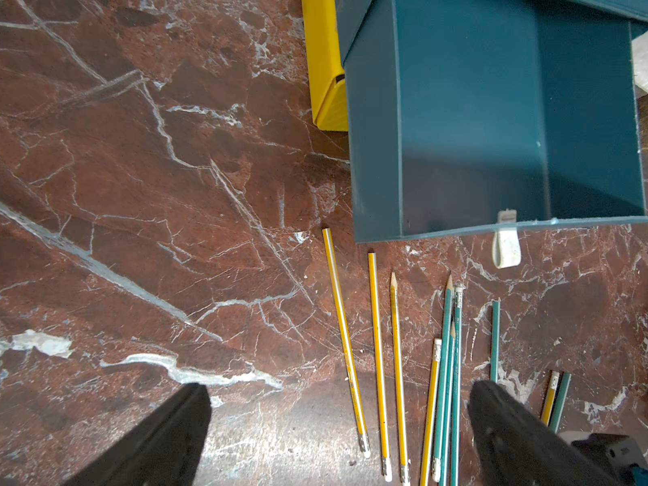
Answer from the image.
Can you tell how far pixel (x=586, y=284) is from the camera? 33.7 cm
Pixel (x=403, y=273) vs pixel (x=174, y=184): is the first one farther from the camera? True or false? true
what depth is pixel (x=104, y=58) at 21.2 cm
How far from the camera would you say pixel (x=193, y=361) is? 21.1 cm
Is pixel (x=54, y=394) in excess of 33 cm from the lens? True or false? false
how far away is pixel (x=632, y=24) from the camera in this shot 16.8 cm
